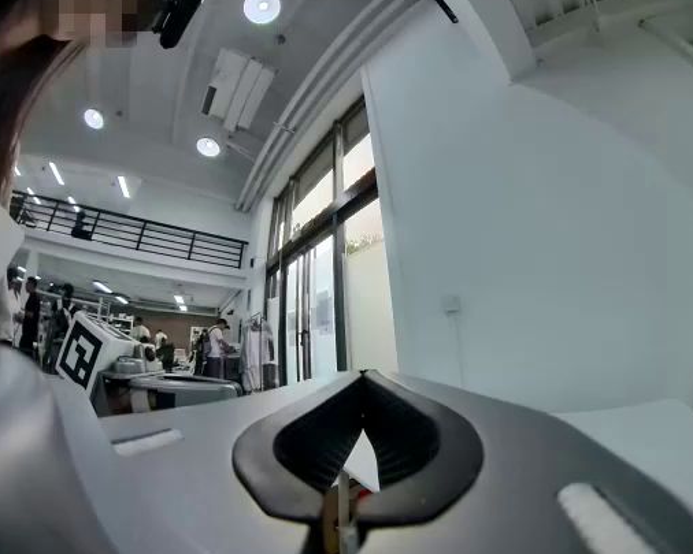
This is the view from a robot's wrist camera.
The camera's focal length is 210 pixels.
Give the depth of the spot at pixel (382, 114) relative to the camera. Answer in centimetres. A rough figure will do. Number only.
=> 174
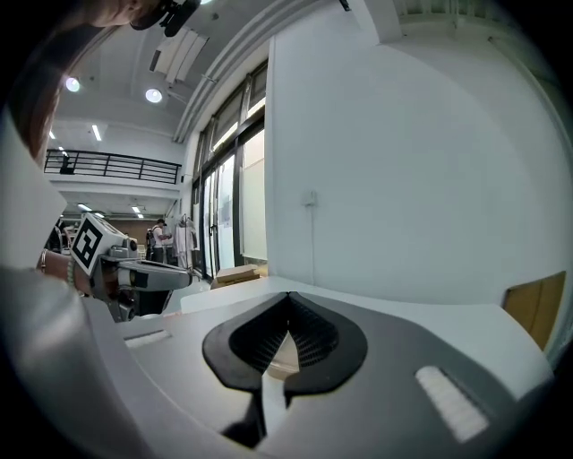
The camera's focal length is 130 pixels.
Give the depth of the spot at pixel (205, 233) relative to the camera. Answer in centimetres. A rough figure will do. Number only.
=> 278
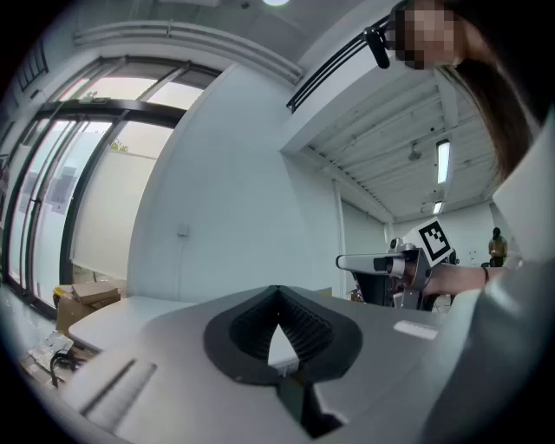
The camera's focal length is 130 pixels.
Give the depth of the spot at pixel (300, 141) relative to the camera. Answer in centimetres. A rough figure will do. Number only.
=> 151
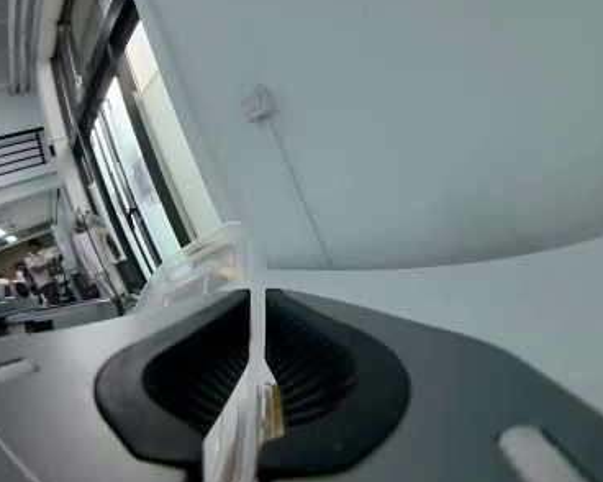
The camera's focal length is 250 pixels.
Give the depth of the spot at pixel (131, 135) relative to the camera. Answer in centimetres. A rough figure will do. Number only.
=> 163
